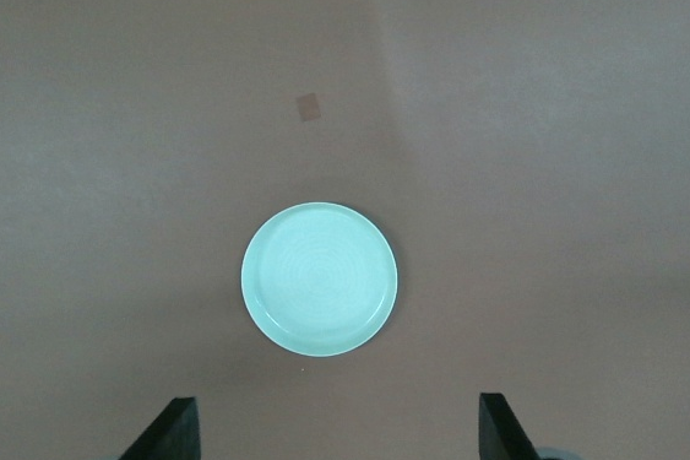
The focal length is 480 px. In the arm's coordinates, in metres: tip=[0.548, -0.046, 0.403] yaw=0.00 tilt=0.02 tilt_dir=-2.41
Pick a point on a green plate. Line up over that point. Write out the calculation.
Green plate: pixel (321, 279)
Spot straight below the gripper: (367, 243)
Error right in the image ≈ -0.056 m
Error up in the image ≈ -0.042 m
Image right, in the arm's axes = (cos(yaw), sin(yaw)) = (cos(0.00), sin(0.00)) = (1.000, 0.000)
Image up, in the arm's axes = (-sin(yaw), cos(yaw)) = (0.000, 1.000)
Move = error right × image right + error up × image up = -0.056 × (1.000, 0.000) + (-0.042) × (0.000, 1.000) = (-0.056, -0.042) m
Goal = tip + move = (0.548, -0.046) + (-0.056, -0.042) = (0.492, -0.088) m
Length of the move = √((-0.056)² + (-0.042)²) = 0.070 m
Lined up before moving (within 0.02 m)? 0.070 ≥ 0.02, so no
